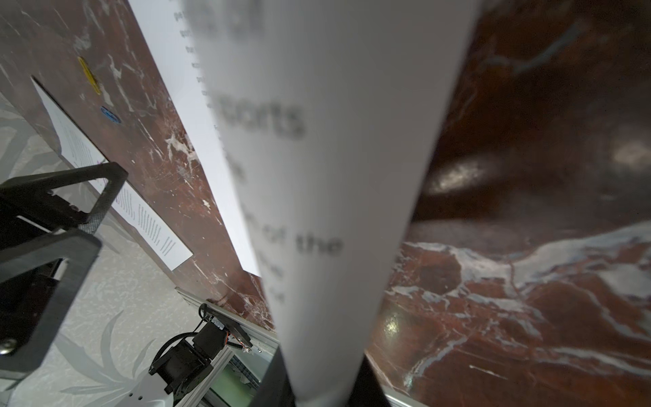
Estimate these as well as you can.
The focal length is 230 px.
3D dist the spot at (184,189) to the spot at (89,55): 117 millimeters
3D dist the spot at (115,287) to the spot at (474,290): 875 millimeters
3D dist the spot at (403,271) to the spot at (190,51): 155 millimeters
